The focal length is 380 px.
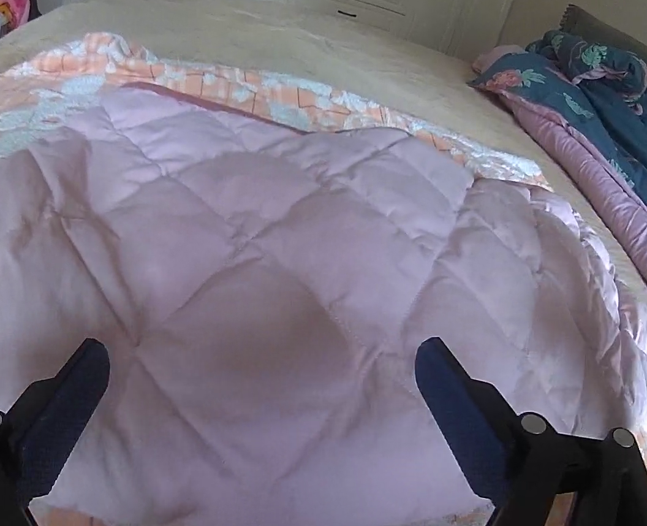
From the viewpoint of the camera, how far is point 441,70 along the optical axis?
3.803ft

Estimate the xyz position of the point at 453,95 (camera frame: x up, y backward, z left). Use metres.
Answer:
(0.449, -0.929, -0.374)

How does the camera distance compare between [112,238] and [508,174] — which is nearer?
[112,238]

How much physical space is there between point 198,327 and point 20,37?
0.832m

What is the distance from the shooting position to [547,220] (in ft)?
1.003

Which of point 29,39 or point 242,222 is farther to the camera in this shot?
point 29,39

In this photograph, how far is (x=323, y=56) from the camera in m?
0.795

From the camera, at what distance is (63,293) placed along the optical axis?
0.417ft

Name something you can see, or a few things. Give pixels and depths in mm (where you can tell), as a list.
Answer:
- pale pink quilted garment [236,253]: 171 mm
- rumpled blue-and-pink duvet [628,143]

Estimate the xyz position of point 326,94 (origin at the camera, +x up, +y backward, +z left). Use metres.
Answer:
(0.259, -0.546, -0.011)

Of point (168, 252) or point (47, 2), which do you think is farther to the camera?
point (47, 2)

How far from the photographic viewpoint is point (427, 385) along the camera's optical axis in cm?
10.7

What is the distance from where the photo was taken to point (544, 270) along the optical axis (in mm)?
244

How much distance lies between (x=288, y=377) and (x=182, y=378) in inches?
1.60

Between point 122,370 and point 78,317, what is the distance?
0.028 m

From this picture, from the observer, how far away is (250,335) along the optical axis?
0.149 m

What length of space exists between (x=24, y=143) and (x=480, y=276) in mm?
428

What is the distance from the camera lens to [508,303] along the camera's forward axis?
8.10 inches
